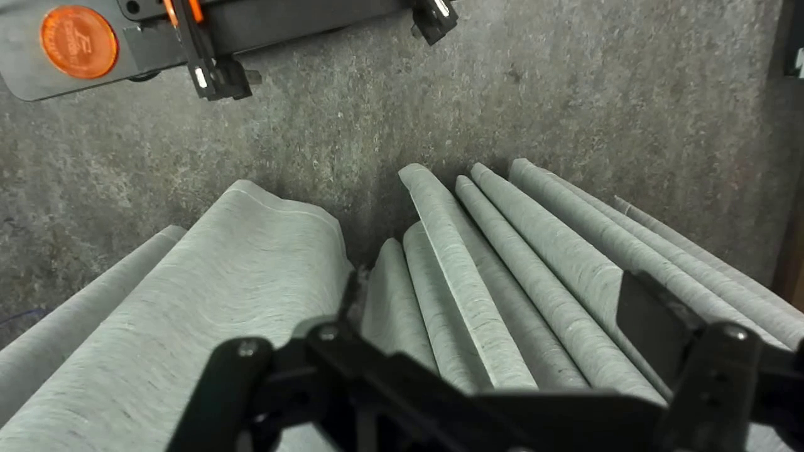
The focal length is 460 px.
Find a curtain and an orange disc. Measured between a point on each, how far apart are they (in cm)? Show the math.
Curtain: at (465, 269), depth ≈ 72.2 cm
Orange disc: at (79, 42), depth ≈ 46.0 cm
Gap in the image plane ≈ 49.0 cm
Depth gap = 72.2 - 46.0 = 26.2 cm
Total distance = √(gap in the image plane² + depth gap²) = √(49.0² + 26.2²) = 55.6 cm
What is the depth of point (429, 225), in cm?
93.2
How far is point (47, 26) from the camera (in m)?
0.45
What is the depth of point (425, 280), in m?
1.00
